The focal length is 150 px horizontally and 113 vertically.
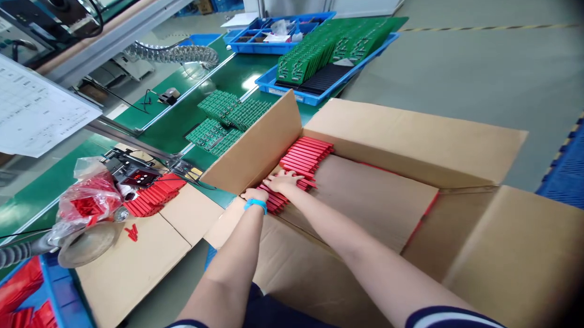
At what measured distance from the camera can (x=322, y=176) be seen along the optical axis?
63.4 centimetres

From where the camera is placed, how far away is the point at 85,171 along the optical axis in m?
0.44

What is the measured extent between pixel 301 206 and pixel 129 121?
4.182 feet

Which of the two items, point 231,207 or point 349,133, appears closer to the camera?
point 231,207

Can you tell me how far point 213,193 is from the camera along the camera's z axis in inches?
22.33

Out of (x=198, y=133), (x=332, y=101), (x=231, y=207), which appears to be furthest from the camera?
(x=332, y=101)

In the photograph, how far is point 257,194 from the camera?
16.20 inches

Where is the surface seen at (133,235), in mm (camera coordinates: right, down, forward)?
(-624, 404, 428)

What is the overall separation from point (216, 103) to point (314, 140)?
0.47 meters

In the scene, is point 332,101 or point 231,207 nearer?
point 231,207

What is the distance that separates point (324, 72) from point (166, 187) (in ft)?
3.37

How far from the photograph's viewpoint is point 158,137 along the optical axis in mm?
793

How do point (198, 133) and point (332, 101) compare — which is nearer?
point (198, 133)

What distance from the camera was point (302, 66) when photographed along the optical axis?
2.224 ft

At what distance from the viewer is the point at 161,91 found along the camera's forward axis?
0.88 metres

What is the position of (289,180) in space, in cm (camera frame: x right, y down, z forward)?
(-0.9, 6.6, 47.7)

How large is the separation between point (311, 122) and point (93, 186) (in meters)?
1.00

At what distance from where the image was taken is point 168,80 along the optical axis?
0.93 m

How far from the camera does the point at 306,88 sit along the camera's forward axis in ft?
2.47

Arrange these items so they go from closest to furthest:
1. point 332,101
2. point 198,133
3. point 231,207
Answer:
point 231,207
point 198,133
point 332,101

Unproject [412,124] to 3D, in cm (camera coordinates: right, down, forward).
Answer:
(34.0, -16.3, 60.7)

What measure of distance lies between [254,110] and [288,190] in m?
0.42

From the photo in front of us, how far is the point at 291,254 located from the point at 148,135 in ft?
3.72
